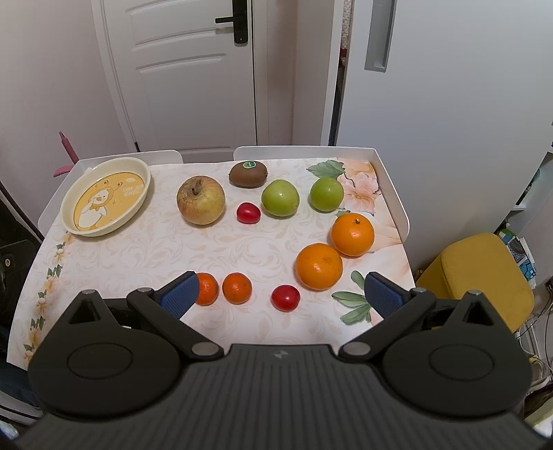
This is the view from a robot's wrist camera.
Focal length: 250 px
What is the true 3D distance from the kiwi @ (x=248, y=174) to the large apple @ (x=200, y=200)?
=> 10.6 cm
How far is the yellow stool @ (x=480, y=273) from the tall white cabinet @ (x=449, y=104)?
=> 59.0 cm
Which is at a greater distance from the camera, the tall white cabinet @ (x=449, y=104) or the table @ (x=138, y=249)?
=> the tall white cabinet
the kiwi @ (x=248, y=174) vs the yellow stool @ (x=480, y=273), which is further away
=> the yellow stool
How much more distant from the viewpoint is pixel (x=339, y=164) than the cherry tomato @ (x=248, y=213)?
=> 9.7 cm
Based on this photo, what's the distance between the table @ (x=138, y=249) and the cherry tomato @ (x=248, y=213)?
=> 18.0 cm
